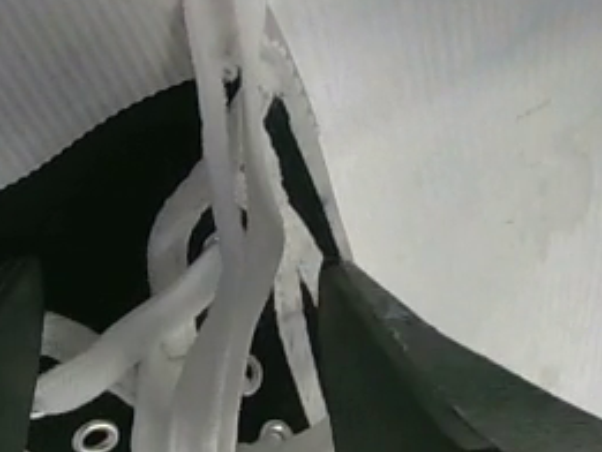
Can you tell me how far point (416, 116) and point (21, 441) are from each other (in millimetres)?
139

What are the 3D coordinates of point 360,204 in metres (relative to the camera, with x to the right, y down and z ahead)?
(0.015, -0.006, 0.246)

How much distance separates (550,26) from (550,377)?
181 millimetres

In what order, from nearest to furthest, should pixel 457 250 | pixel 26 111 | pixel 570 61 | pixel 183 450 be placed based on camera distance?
pixel 26 111
pixel 183 450
pixel 570 61
pixel 457 250

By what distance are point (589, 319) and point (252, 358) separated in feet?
0.685

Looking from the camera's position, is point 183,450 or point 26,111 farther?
point 183,450

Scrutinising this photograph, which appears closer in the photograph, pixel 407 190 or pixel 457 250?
pixel 407 190

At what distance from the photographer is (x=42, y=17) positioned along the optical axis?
4.85 inches

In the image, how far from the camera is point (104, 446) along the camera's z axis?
168 millimetres

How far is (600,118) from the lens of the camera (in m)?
0.271

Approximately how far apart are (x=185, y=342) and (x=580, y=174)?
162 millimetres

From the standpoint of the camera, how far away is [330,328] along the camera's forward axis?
0.143 metres

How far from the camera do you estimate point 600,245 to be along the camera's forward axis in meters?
0.321

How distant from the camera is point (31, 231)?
0.145 meters

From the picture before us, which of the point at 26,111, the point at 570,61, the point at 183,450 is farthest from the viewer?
the point at 570,61

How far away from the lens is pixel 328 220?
7.34 inches

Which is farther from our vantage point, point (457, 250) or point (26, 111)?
point (457, 250)

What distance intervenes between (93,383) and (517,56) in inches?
5.48

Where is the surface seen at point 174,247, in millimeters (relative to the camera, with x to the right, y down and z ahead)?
(-22, 4, 157)

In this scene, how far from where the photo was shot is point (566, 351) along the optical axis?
0.365 meters

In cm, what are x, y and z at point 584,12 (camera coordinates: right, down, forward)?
(7.1, -5.4, 23.6)

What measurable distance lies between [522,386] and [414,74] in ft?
0.444

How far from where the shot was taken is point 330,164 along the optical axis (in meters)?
0.229
